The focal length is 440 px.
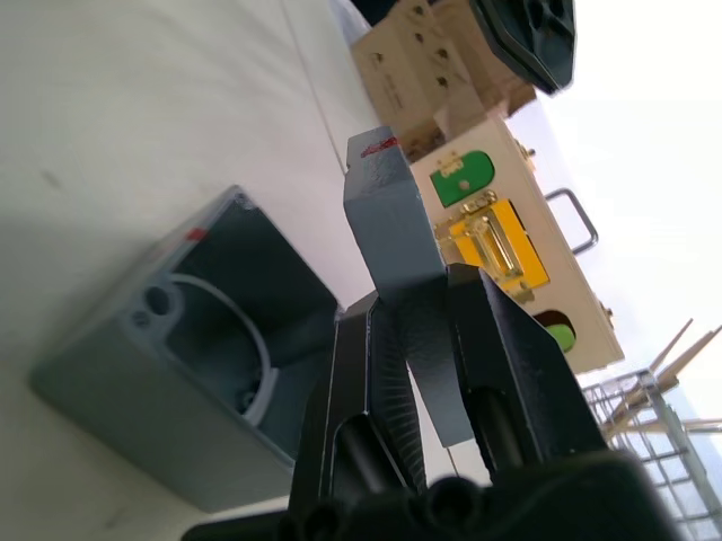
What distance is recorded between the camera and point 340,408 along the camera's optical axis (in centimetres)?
6.5

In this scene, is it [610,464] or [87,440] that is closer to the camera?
[610,464]

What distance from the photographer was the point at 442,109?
56.2 cm

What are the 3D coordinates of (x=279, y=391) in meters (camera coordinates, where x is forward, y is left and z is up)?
(0.169, 0.032, -0.048)

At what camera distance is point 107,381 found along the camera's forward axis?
3.95 inches

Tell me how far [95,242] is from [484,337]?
12.0cm

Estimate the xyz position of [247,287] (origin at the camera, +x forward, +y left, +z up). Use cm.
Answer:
(16.7, 4.4, -0.8)

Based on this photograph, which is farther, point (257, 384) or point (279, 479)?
point (257, 384)

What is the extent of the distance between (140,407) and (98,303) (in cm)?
3.6

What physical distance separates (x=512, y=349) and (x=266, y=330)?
0.426 feet

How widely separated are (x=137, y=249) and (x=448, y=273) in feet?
0.361

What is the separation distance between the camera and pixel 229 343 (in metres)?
0.164

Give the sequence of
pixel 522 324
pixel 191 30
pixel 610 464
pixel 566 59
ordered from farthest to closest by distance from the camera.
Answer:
pixel 191 30
pixel 566 59
pixel 522 324
pixel 610 464

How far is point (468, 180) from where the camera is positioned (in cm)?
47.5

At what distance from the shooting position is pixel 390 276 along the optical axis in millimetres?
90

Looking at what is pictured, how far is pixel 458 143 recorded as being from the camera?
0.484 m

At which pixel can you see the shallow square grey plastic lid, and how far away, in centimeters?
(389, 215), 8.3 centimeters

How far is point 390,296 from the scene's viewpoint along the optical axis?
92mm
